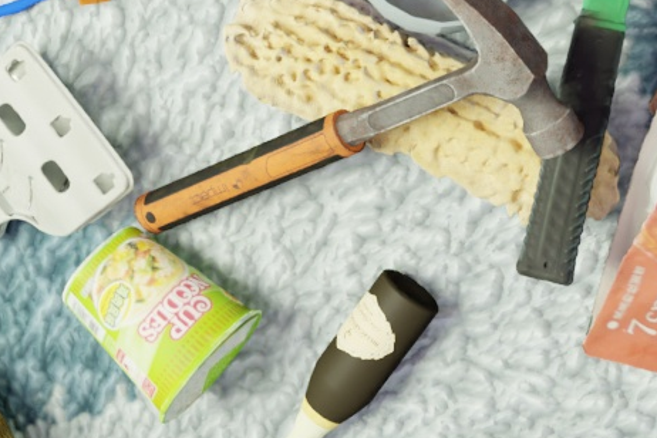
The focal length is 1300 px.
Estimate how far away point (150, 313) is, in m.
0.828
